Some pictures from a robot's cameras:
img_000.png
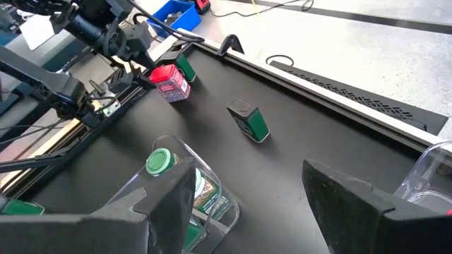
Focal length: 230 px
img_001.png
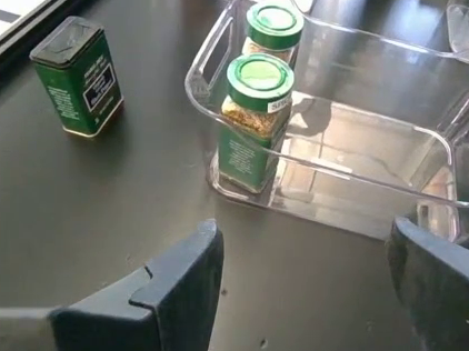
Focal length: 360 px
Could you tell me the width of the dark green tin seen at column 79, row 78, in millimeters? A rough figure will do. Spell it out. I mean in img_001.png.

Fifty-seven millimetres.

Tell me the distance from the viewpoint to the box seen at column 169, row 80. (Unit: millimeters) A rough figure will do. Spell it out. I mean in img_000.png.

Five hundred twenty-six millimetres.

